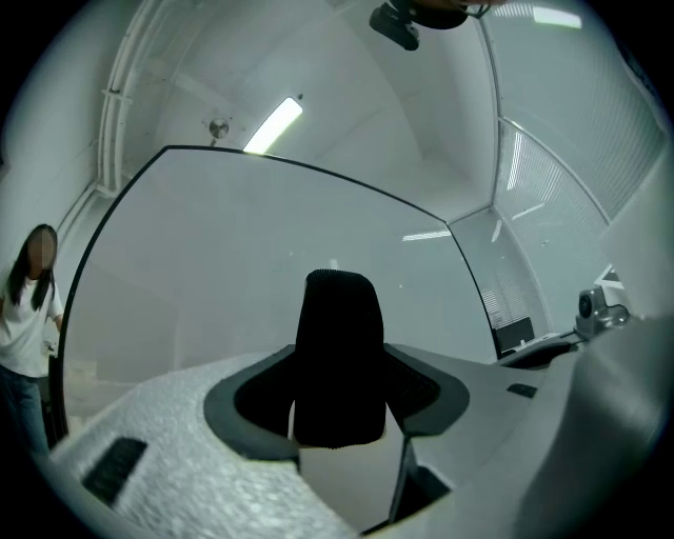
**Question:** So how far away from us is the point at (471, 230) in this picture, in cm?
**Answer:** Close to 155.4 cm.

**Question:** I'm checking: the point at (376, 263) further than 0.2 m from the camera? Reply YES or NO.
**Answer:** YES.

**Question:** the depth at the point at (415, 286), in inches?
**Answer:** The point at (415, 286) sits about 14.4 in away.

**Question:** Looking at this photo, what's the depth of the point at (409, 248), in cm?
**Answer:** The depth is 43.1 cm.

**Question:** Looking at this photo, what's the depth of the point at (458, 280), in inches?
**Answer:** Looks like 19.6 in.

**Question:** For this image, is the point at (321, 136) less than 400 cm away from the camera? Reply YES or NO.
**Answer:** YES.

